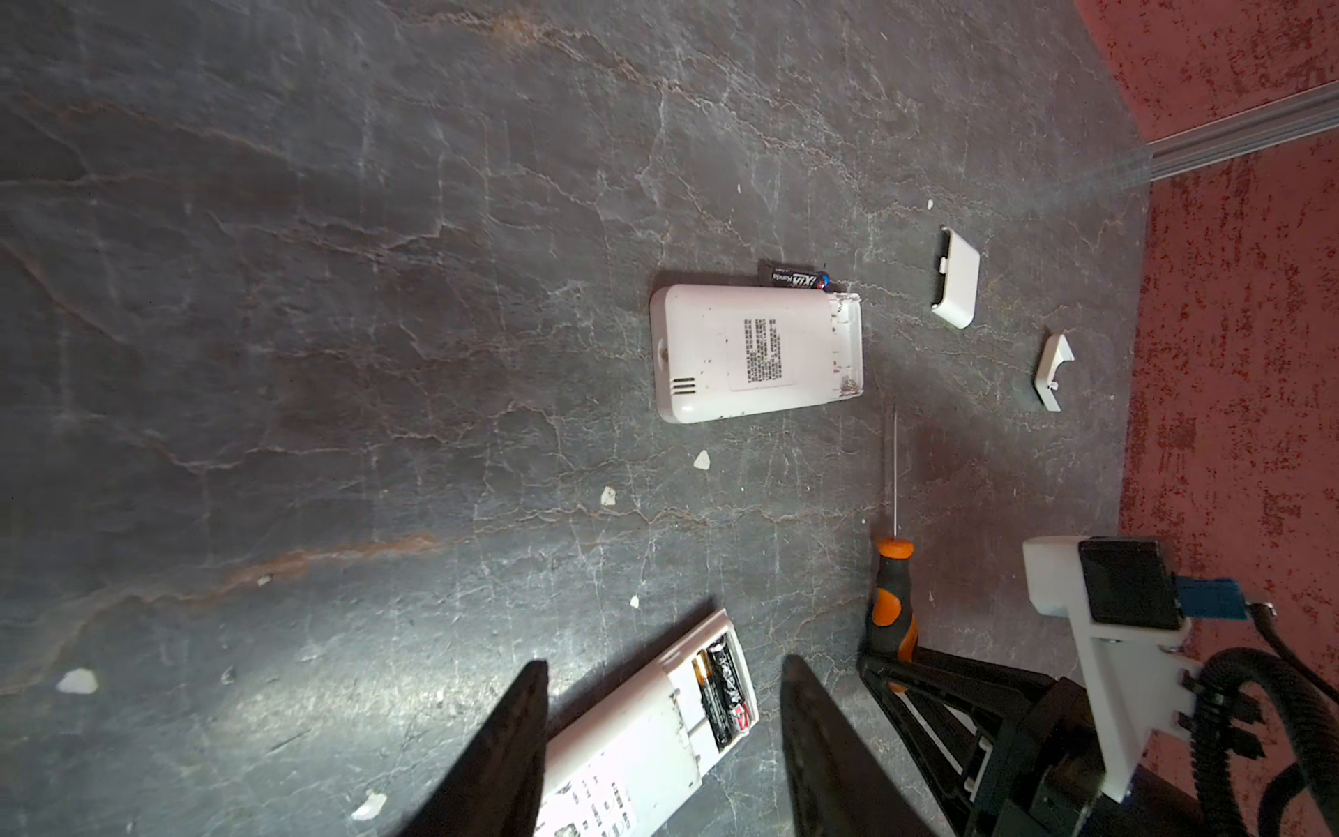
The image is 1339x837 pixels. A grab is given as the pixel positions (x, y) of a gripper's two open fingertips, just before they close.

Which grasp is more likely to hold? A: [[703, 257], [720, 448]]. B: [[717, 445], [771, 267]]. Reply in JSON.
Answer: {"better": "A", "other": "blocked"}

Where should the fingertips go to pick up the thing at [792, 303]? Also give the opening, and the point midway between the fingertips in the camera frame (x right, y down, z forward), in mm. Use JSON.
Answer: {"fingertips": [[729, 268], [793, 429]], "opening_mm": 82, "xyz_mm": [48, -28, 228]}

